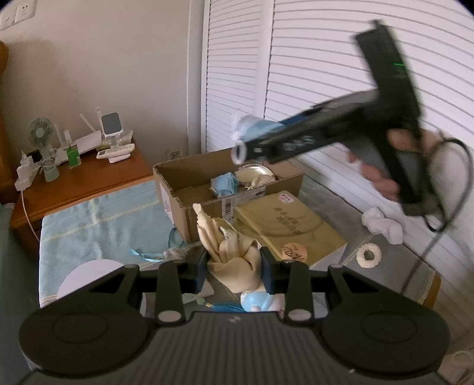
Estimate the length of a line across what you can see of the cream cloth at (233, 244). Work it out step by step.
True size ≈ 3.1 cm
Endpoints: (208, 251), (253, 239)
Apparent size = sqrt((253 - 208)^2 + (251 - 239)^2) = 47 px
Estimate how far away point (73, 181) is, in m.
0.532
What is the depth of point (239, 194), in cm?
30.7
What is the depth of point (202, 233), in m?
0.143
